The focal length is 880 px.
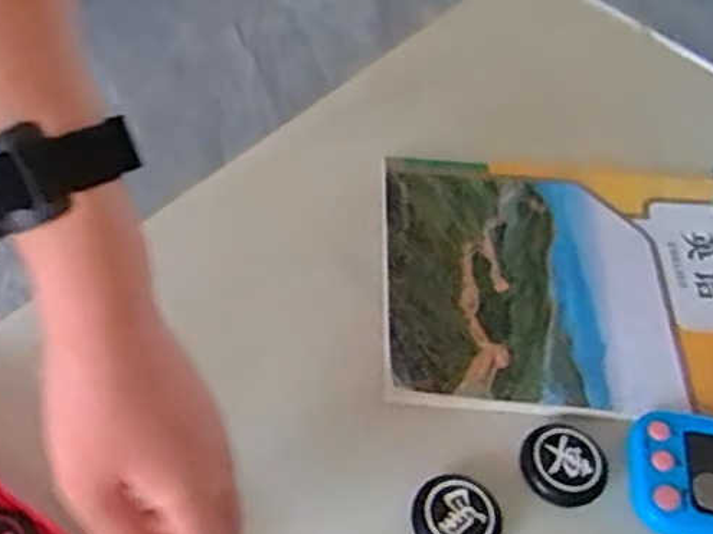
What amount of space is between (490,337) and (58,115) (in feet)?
0.97

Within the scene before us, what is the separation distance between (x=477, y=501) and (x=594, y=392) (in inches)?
3.83

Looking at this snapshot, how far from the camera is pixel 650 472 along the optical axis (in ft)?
1.53

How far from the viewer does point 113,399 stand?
1.072 ft

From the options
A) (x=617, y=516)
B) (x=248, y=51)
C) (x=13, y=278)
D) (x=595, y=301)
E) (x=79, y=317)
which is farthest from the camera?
(x=248, y=51)

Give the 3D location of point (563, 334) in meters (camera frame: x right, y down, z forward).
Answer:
(0.120, 0.039, 0.523)

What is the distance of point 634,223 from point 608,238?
1.03 inches

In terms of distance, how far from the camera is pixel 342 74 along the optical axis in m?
1.32

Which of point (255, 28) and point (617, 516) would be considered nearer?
point (617, 516)

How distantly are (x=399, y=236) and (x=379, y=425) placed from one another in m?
0.13

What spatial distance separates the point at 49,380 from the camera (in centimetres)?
32.7

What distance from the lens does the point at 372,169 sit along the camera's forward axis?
1.956 feet

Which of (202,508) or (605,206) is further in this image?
(605,206)

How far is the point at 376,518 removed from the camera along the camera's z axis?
1.492ft

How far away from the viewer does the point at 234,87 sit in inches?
52.08

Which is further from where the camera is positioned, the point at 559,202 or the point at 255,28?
the point at 255,28

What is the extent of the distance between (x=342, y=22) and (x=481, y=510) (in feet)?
3.49

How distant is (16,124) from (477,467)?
29.0cm

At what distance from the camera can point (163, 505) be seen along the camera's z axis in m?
0.34

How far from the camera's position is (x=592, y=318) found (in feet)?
1.74

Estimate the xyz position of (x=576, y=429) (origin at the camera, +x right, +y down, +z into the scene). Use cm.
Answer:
(11.8, 8.7, 48.2)

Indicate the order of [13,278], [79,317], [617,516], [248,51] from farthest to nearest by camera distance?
[248,51] → [13,278] → [617,516] → [79,317]

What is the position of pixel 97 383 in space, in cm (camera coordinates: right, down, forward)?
(-9.7, 4.4, 32.4)
